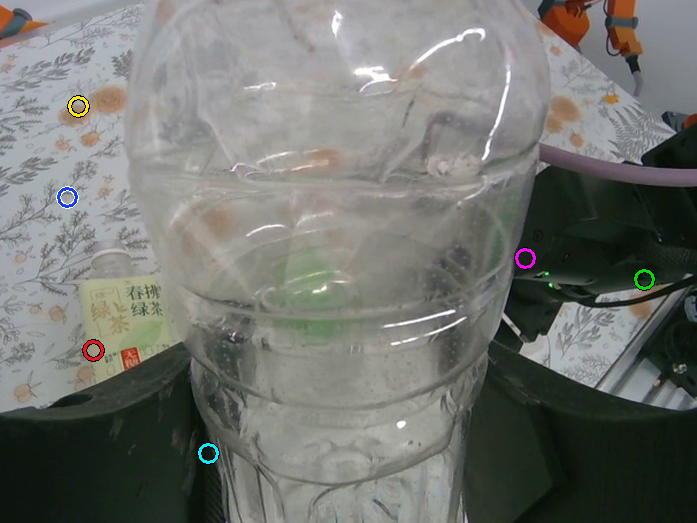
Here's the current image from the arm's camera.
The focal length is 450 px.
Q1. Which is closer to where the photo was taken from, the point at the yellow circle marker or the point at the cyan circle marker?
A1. the point at the cyan circle marker

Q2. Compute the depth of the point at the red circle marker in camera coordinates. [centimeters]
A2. 33.7cm

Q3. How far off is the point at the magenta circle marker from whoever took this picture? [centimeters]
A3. 24.5cm

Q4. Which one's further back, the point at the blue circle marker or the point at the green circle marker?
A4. the point at the blue circle marker

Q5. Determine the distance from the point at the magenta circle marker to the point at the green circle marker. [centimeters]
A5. 7.4cm

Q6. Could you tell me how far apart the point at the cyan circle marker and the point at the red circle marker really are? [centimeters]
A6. 28.3cm

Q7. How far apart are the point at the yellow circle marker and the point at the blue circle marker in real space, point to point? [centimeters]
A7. 12.0cm

